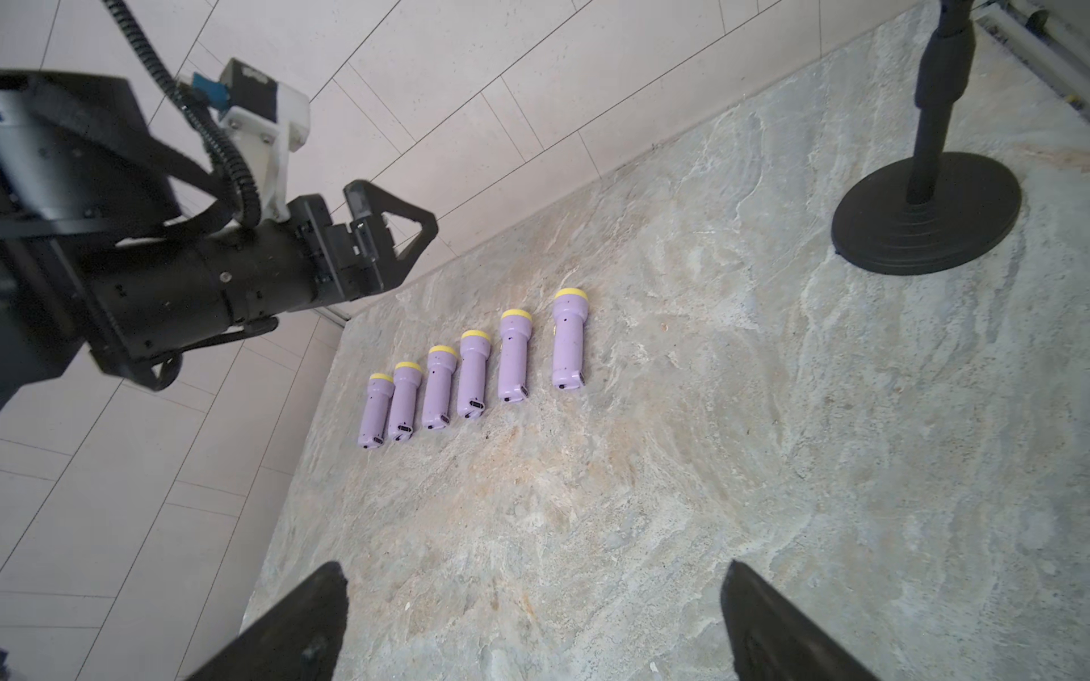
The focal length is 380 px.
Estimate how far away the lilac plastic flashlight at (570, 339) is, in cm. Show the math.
Real span ≈ 12.7 cm
Endpoints: (570, 389), (571, 288)
Apparent span = √((571 - 570)² + (389 - 288)²) = 101 px
Distance from the camera = focal length · real span / apparent span = 380 · 12.7 / 101 = 47.8 cm
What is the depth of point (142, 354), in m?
0.210
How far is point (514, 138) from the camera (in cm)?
61.0
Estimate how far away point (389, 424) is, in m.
0.604
